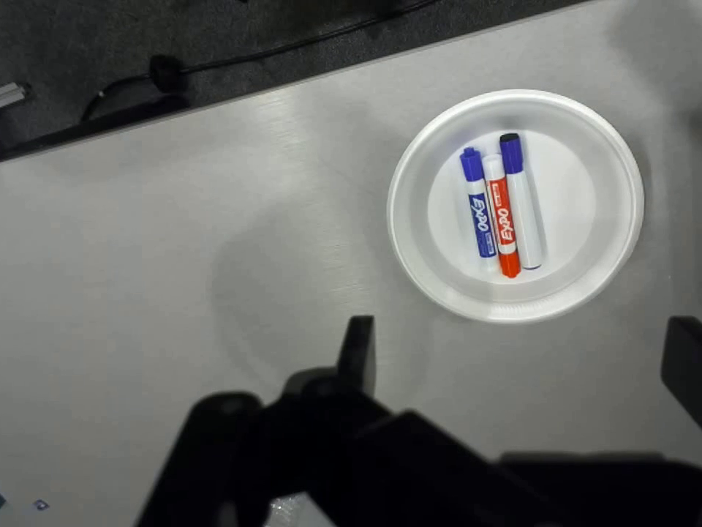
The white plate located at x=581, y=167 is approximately 22 cm in width.
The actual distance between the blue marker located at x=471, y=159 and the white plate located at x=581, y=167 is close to 10 cm.
